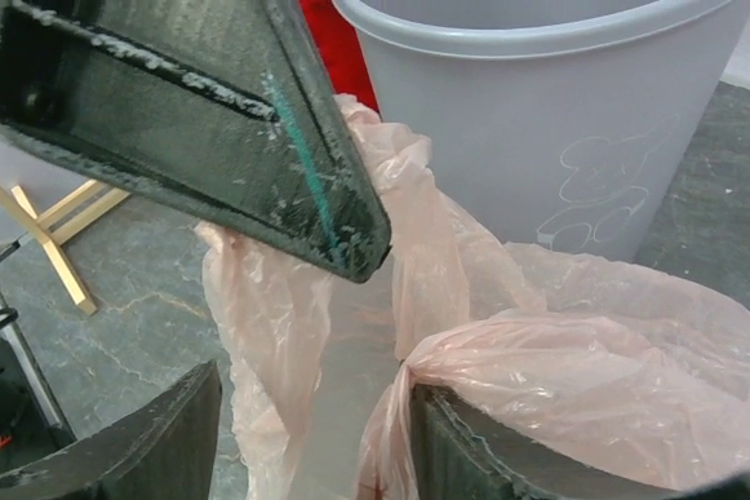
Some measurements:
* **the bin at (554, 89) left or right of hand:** right
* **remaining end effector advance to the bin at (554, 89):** 16.9cm
